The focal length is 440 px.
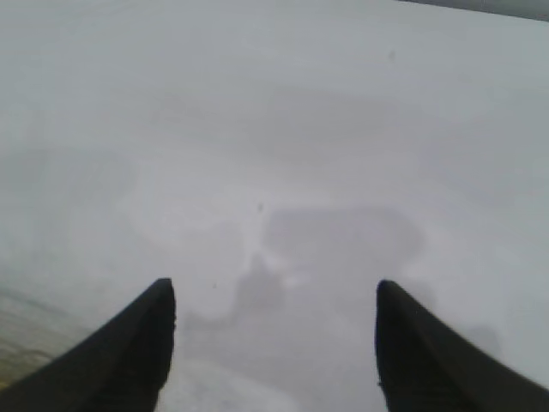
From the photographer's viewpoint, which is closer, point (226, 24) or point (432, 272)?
point (432, 272)

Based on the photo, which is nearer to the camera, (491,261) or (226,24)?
(491,261)

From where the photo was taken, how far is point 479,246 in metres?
0.251

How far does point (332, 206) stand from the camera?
26.7cm

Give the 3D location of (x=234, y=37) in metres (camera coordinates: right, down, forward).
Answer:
(-0.029, -0.111, 0.306)

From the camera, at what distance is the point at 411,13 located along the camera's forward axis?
0.294 m

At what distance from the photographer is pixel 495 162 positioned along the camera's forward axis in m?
0.261

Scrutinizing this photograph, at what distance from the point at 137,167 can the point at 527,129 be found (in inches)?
9.54

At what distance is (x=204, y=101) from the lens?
0.296 m

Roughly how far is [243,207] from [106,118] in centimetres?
11.6

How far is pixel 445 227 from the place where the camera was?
0.839ft

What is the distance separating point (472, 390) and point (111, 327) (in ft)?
0.228

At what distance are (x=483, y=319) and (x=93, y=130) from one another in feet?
0.881

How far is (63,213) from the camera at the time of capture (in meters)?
0.289

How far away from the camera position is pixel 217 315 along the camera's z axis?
0.850 feet

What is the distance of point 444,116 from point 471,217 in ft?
0.211

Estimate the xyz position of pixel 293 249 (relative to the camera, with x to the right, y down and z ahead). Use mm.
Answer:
(10, 32, 264)

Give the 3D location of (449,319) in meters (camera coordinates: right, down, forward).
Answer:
(0.095, 0.068, 0.244)

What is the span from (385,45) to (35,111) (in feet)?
0.800

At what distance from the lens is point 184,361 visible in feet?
0.835
